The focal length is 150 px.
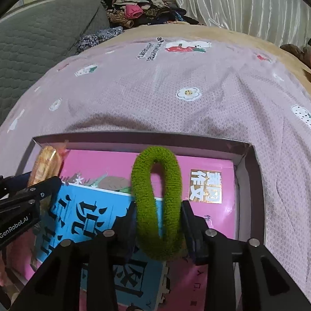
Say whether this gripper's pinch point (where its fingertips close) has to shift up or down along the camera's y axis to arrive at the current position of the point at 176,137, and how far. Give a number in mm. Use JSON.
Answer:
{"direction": "up", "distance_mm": 64}

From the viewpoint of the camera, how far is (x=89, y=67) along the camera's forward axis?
1.108ft

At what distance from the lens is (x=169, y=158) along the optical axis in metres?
0.128

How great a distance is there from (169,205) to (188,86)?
18.4 cm

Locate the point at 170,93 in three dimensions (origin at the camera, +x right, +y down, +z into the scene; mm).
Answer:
(22, -92, 203)

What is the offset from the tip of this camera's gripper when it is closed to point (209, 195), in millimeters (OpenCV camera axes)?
(44, -10, 0)

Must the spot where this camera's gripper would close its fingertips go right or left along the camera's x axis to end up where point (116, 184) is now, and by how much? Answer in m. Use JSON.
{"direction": "left", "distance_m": 0.046}

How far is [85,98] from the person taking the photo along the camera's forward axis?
0.234 m

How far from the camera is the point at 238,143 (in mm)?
124

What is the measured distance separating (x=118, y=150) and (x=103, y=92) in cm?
13.8

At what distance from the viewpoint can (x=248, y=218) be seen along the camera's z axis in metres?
0.101

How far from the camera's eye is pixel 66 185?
155 millimetres

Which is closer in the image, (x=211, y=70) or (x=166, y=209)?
(x=166, y=209)

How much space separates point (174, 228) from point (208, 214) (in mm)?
38

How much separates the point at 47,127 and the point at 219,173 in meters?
0.290

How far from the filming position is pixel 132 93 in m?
0.215

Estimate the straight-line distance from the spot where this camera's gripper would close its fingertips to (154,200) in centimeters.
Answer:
1.7

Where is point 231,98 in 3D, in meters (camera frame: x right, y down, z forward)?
(0.110, -0.087, 0.183)

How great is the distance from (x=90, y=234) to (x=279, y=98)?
353 millimetres

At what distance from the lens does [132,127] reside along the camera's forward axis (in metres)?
0.177

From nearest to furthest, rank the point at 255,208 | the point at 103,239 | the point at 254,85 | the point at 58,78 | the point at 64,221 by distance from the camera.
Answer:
the point at 103,239 → the point at 255,208 → the point at 64,221 → the point at 254,85 → the point at 58,78

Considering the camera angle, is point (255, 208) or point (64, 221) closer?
point (255, 208)

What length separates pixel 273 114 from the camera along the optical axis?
163 mm

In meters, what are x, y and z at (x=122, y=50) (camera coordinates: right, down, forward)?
(-0.111, -0.349, 0.384)

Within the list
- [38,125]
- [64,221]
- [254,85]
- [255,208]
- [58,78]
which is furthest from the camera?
[58,78]

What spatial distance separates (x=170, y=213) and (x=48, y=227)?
0.152m

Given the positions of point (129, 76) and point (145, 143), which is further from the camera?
point (129, 76)
